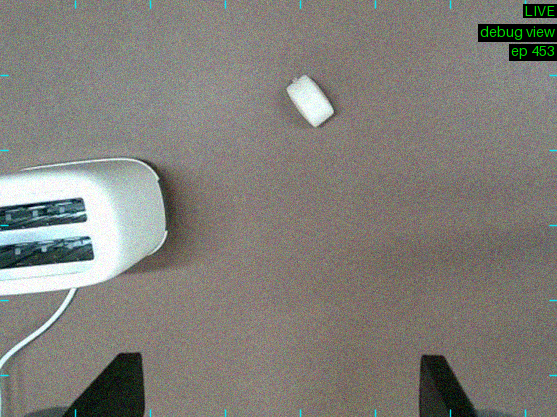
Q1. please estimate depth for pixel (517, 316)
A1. 0.642 m

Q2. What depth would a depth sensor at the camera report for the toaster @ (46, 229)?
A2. 0.516 m

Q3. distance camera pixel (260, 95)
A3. 0.625 m

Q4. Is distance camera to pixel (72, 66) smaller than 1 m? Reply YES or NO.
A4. YES

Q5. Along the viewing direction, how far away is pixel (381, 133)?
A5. 0.620 m

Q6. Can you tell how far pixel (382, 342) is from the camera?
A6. 0.664 m

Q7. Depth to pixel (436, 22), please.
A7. 0.591 m

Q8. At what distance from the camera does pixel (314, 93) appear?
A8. 0.581 m

